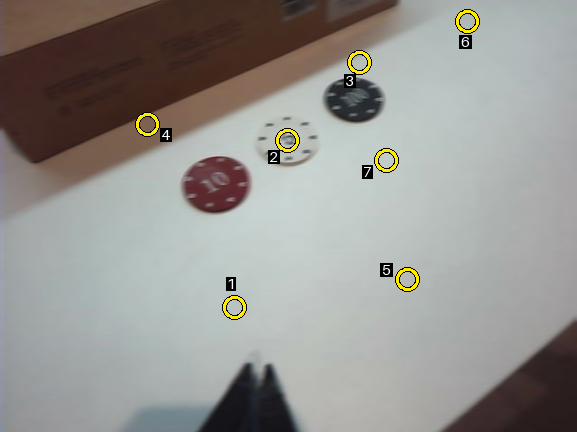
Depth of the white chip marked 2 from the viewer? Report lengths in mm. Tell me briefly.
Looking through the camera, the white chip marked 2 is about 259 mm away.
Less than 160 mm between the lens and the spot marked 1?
No.
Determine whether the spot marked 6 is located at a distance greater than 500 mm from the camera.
No.
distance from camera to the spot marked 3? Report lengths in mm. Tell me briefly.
From the lens, the spot marked 3 is about 297 mm away.
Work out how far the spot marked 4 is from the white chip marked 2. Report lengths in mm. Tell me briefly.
The distance of the spot marked 4 from the white chip marked 2 is about 92 mm.
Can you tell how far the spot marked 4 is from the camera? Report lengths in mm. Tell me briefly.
Relative to the camera, the spot marked 4 sits at a depth of 267 mm.
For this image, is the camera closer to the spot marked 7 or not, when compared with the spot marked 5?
No.
